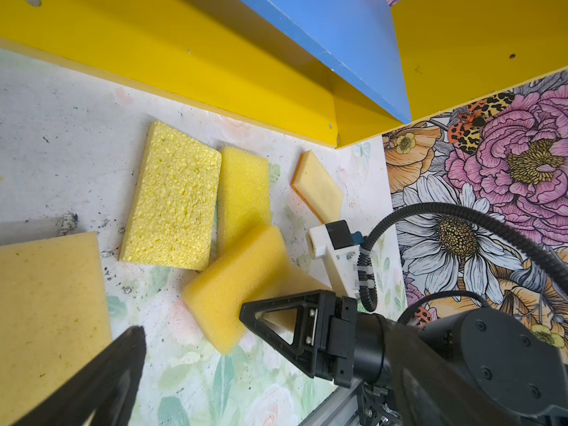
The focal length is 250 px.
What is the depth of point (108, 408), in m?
0.077
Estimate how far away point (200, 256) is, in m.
0.240
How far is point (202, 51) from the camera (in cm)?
28.6
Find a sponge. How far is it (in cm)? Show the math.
Position in the image: (169, 224)
Edge pixels: (162, 265), (189, 137)
Size in the image = √((189 - 162)² + (265 - 137)²) = 131 px
Physical size ≈ 11.8 cm
Depth = focal length · physical size / size in the image = 250 · 11.8 / 131 = 22.5 cm
